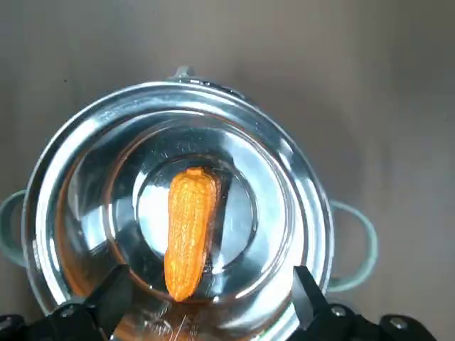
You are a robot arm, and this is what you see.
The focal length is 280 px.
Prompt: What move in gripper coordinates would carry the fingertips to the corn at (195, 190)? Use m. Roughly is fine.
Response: The gripper should go 0.02 m left, 0.03 m up and 0.10 m forward.

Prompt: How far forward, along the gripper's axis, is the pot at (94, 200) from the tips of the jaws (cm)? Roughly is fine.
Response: Something like 12 cm.

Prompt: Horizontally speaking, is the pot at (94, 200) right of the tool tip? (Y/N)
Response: N

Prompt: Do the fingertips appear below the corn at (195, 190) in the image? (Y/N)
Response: Y.

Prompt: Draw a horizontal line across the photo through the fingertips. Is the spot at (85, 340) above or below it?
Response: The spot at (85, 340) appears below the fingertips in the photo.

